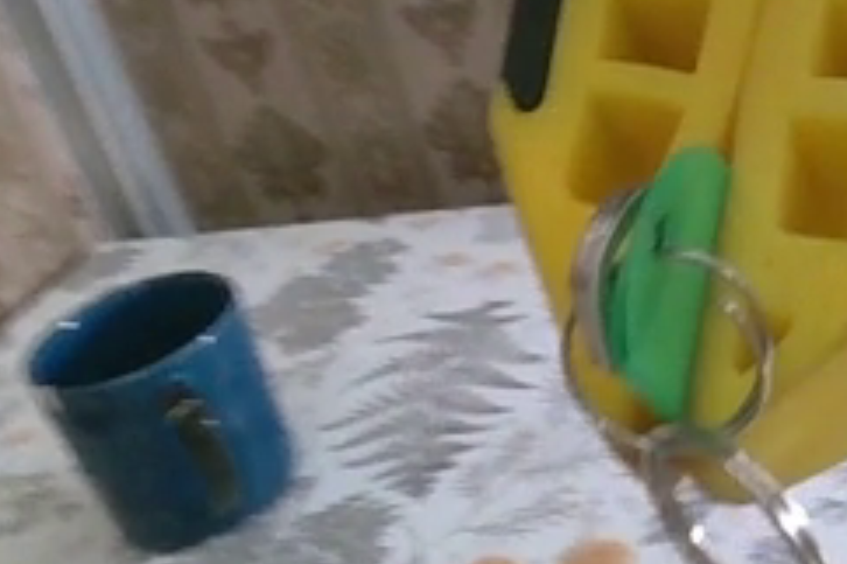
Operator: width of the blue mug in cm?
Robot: 8.0 cm
